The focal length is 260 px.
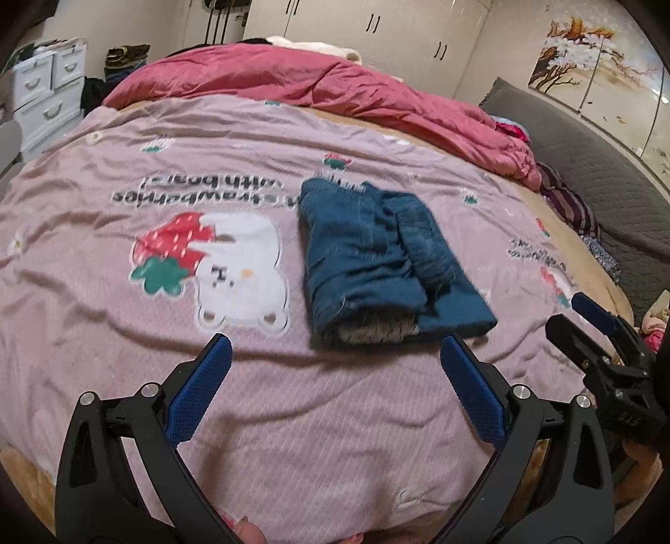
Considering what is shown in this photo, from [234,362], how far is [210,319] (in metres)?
0.037

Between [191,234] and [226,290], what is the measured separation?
0.269 ft

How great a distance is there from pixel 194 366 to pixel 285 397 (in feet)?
0.294

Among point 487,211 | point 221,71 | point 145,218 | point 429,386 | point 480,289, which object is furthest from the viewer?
point 221,71

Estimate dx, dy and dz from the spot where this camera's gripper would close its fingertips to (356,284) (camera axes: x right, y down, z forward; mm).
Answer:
(15, -23, 40)

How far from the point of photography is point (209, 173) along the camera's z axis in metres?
0.287

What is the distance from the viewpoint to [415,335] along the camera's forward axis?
19.8cm

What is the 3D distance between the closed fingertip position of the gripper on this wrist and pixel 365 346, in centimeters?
7.7

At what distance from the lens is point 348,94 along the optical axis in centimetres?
67.4

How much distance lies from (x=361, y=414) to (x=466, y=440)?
9.7cm

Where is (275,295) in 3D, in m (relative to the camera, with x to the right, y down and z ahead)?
(-0.047, 0.023, 0.204)

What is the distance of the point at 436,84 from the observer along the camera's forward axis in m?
2.171

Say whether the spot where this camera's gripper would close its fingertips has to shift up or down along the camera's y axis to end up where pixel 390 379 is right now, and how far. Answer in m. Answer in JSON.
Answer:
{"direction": "down", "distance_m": 0.053}

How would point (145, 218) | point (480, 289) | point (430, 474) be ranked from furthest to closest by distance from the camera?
point (480, 289) > point (145, 218) > point (430, 474)

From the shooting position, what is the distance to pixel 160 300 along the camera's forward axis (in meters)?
0.169

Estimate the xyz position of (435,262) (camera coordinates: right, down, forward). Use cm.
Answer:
(8.4, -0.4, 20.2)

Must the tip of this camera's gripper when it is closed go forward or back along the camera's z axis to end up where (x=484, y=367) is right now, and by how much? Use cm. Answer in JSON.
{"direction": "back", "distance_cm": 5.0}

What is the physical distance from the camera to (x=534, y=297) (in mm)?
313

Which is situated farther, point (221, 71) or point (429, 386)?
point (221, 71)

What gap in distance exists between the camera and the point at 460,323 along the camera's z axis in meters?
0.208

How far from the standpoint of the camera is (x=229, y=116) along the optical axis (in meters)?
0.390

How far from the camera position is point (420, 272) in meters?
0.203

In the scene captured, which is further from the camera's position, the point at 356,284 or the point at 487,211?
the point at 487,211

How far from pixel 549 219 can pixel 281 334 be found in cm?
103.2

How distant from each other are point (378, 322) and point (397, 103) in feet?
2.687

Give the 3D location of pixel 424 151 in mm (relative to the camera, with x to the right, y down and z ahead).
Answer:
(225, -288, 569)

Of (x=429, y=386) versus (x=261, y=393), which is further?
(x=429, y=386)
